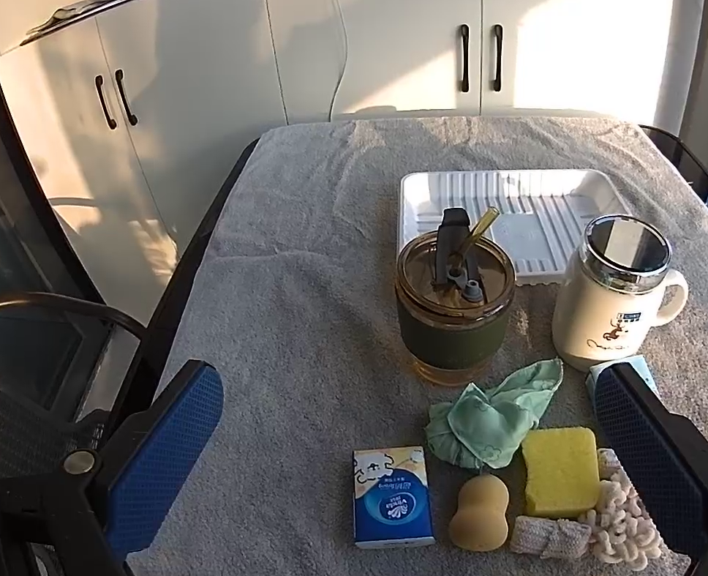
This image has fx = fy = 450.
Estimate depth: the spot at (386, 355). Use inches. 15.8 inches
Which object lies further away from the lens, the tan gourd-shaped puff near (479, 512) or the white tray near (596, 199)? the white tray
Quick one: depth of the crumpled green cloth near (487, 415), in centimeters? 29.2 centimeters
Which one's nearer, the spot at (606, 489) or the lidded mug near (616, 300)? the spot at (606, 489)
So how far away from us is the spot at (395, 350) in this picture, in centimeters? 40.5 centimeters
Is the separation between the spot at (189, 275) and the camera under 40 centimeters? no
